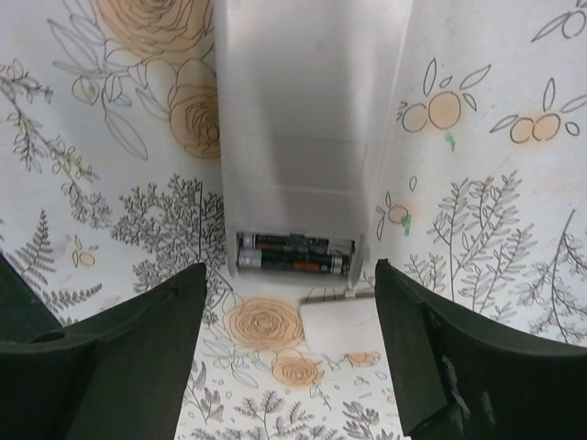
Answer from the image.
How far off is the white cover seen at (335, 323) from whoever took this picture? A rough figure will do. 18 centimeters
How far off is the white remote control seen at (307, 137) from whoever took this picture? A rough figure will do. 11 centimeters
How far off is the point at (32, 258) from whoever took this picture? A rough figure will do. 16 centimeters
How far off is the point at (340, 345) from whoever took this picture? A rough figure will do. 19 centimeters
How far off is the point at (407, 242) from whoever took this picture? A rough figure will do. 15 centimeters
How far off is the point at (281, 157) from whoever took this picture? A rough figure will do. 11 centimeters
